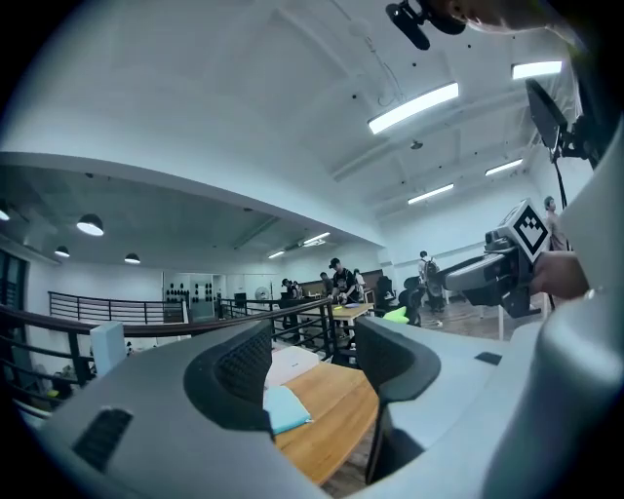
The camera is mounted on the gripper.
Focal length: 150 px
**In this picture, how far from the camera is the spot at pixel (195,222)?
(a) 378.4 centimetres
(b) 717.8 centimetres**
(a)

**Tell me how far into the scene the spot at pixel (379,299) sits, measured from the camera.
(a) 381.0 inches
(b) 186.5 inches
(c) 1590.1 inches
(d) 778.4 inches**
(b)

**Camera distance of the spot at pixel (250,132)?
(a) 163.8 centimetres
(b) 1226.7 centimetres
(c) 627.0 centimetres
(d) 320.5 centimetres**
(a)

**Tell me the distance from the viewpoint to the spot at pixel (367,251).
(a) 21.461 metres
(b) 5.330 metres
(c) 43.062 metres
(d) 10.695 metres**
(b)

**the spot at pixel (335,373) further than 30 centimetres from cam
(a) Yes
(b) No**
(a)

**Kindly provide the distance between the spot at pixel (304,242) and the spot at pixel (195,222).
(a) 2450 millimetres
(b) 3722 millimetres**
(b)

